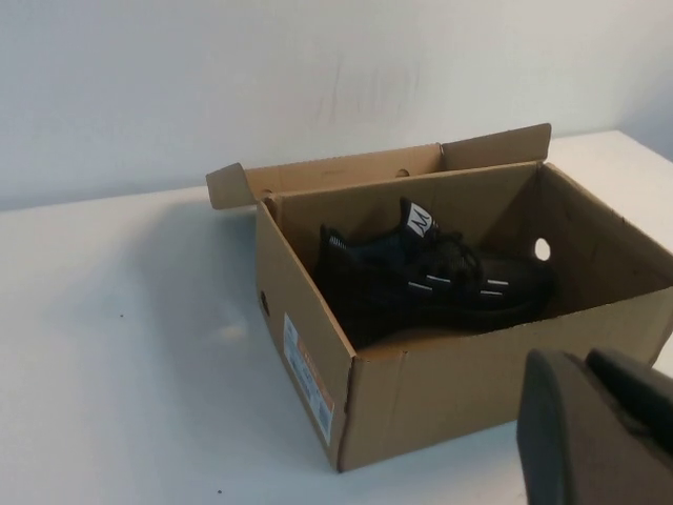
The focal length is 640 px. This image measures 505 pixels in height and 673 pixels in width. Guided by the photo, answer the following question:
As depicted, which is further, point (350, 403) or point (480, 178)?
point (480, 178)

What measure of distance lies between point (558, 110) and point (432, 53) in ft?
0.88

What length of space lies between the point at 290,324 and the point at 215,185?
227 millimetres

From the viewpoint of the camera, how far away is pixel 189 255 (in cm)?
70.2

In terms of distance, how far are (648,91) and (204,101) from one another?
724 millimetres

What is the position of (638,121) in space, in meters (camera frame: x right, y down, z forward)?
(0.510, -0.243, 1.075)

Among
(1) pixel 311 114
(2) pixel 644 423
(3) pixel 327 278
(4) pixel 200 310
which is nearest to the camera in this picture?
(2) pixel 644 423

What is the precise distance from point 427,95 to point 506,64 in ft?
0.41

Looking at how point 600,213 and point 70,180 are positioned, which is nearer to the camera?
point 600,213

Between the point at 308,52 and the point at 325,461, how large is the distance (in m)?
0.49

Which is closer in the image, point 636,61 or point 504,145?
point 504,145

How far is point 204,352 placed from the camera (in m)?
0.59

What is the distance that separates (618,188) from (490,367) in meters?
0.54

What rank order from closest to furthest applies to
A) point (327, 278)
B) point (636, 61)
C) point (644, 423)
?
1. point (644, 423)
2. point (327, 278)
3. point (636, 61)

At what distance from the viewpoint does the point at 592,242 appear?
0.62m

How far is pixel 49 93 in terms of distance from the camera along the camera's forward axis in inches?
26.68

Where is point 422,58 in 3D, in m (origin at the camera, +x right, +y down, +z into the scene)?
(0.116, -0.272, 0.837)

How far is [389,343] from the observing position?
607 mm

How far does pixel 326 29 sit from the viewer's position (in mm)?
759

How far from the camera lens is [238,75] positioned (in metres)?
0.75

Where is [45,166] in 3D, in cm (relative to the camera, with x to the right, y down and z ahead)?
(-32.4, -11.3, 72.7)

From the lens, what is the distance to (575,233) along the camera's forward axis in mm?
637

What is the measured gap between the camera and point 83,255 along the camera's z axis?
68.8 cm
